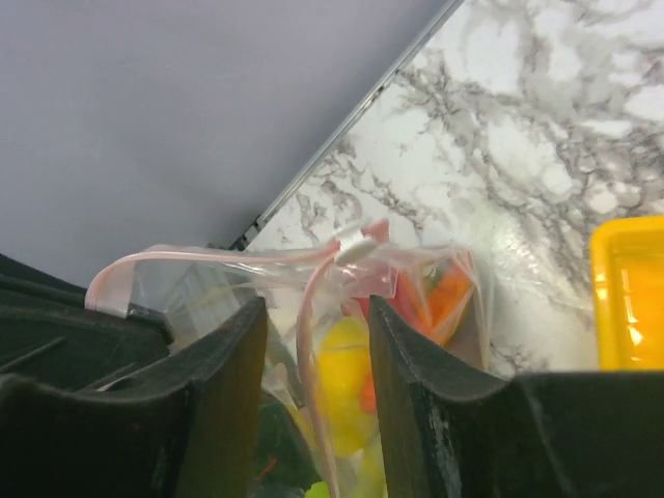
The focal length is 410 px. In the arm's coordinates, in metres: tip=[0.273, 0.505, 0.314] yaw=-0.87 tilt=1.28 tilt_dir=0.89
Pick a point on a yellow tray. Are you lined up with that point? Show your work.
Yellow tray: at (626, 246)
Going straight down, the gripper lands at: (496, 362)
Error right in the image ≈ 0.117 m
Error up in the image ≈ 0.077 m
Image right, in the arm's axes = (cos(yaw), sin(yaw)) = (cos(-0.87), sin(-0.87)) = (0.645, -0.764)
Image up, in the arm's axes = (-sin(yaw), cos(yaw)) = (0.764, 0.645)
Move = error right × image right + error up × image up = 0.117 × (0.645, -0.764) + 0.077 × (0.764, 0.645) = (0.134, -0.040) m
Goal = tip + move = (0.273, 0.505) + (0.134, -0.040) = (0.407, 0.465) m
Length of the move = √(0.134² + (-0.040)²) = 0.140 m
Lined up (within 0.02 m)? 0.140 ≥ 0.02, so no
